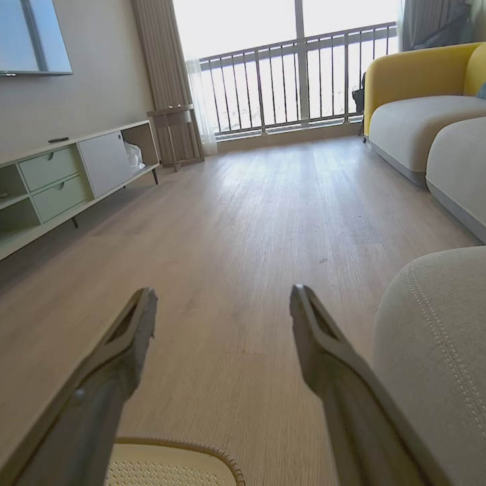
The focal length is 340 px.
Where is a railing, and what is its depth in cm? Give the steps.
Location: (276, 85)
Edge pixels: (296, 39), (310, 123)
Span in pixels = √((310 - 296)² + (123 - 39)²) = 85 px
Actual span ≈ 77.9 cm
Depth = focal length × actual span / span in pixels = 340 × 77.9 / 85 = 311.6 cm
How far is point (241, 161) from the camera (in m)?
2.993
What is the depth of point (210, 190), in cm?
229.0
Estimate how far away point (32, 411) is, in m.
0.768
